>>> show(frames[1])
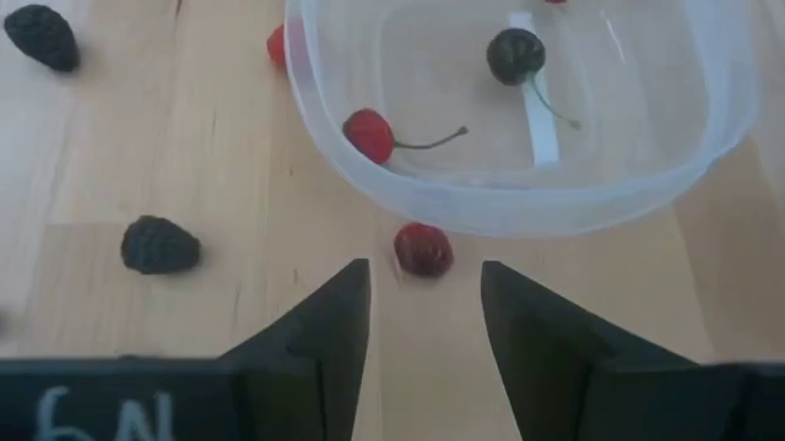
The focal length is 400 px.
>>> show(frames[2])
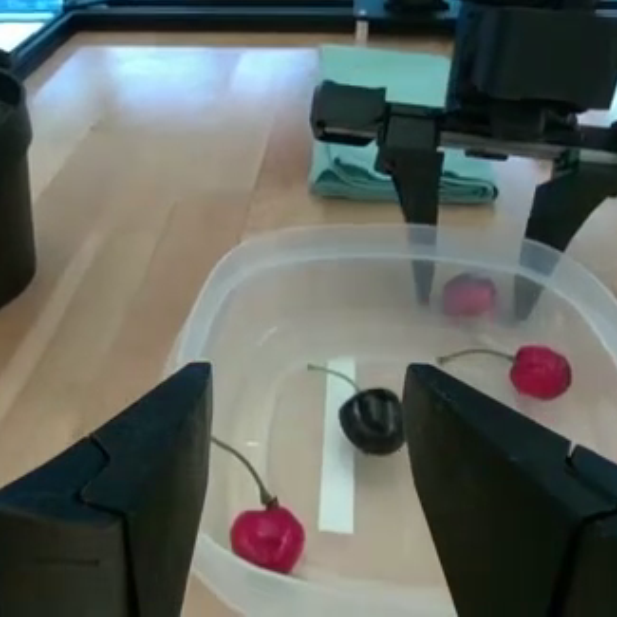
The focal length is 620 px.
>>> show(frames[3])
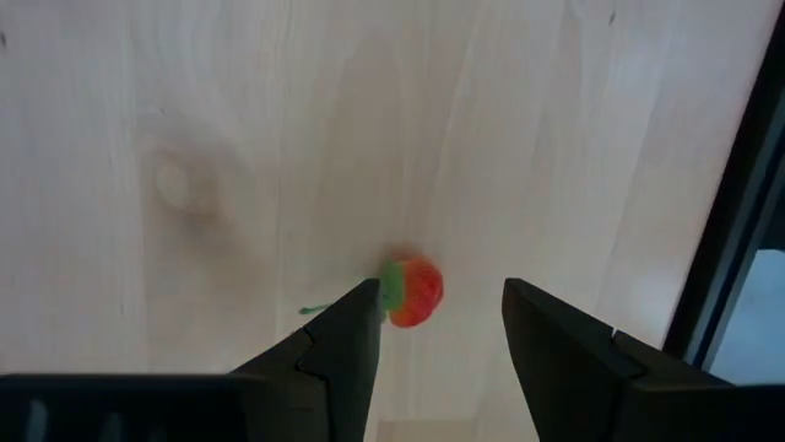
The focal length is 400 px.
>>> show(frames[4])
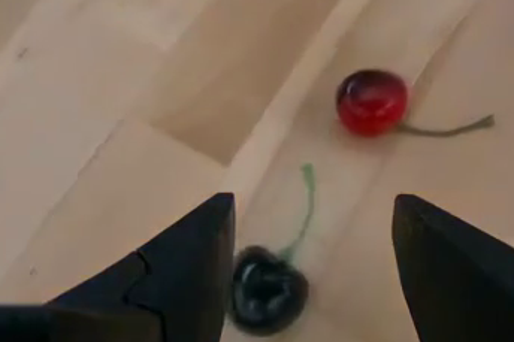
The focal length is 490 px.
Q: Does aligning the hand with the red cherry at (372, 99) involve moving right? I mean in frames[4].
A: yes
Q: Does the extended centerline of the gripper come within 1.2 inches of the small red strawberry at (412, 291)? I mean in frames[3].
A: yes
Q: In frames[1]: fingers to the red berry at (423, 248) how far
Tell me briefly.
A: Approximately 1.9 inches.
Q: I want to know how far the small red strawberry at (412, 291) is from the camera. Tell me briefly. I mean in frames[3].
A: 5.4 inches.
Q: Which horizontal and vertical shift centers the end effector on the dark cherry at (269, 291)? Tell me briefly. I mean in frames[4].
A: Approximately 0.4 inches to the left and 1.3 inches down.
